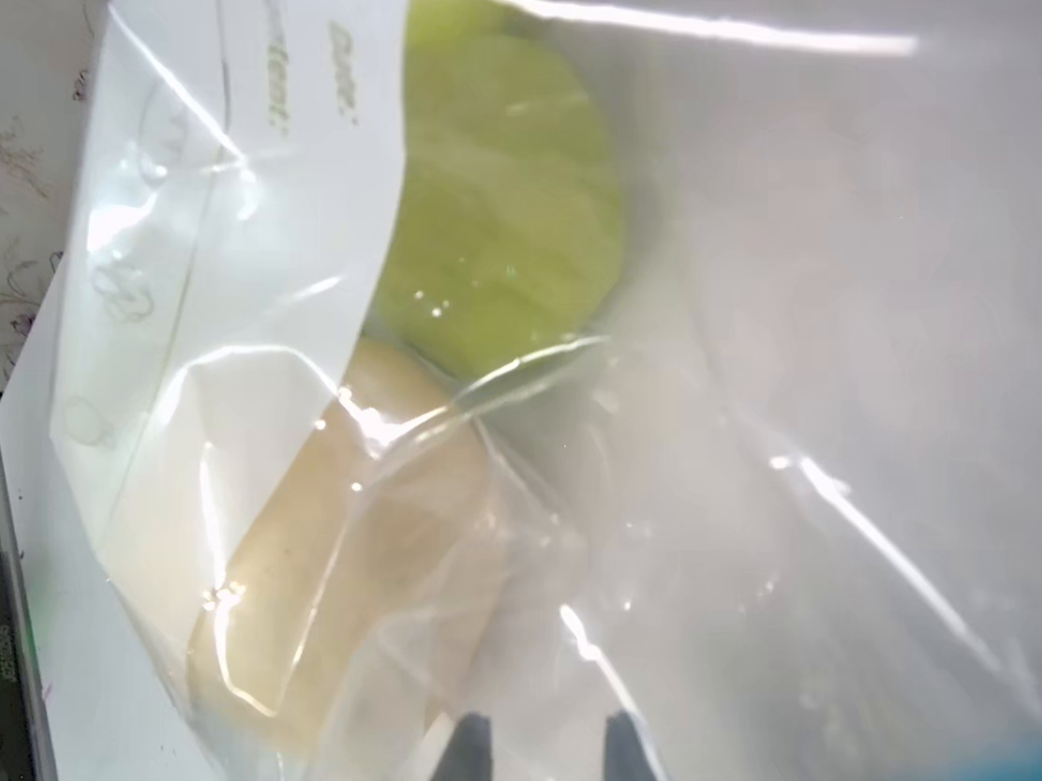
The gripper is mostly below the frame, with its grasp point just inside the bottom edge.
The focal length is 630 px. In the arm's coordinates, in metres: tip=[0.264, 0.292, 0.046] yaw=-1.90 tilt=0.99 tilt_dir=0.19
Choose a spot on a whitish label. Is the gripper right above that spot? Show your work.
Whitish label: pixel (230, 172)
Where the gripper would land: (671, 720)
Error right in the image: about -0.045 m
Error up in the image: about 0.094 m
Image right, in the arm's axes = (cos(yaw), sin(yaw)) = (cos(-1.90), sin(-1.90)) = (-0.323, -0.946)
Image up, in the arm's axes = (-sin(yaw), cos(yaw)) = (0.946, -0.323)
Move = error right * image right + error up * image up = -0.045 * (-0.323, -0.946) + 0.094 * (0.946, -0.323) = (0.103, 0.012) m
Target = tip + move = (0.264, 0.292) + (0.103, 0.012) = (0.367, 0.304) m
Length of the move = sqrt(0.103^2 + 0.012^2) = 0.104 m
Lined up (within 0.02 m)? 0.104 >= 0.02, so no
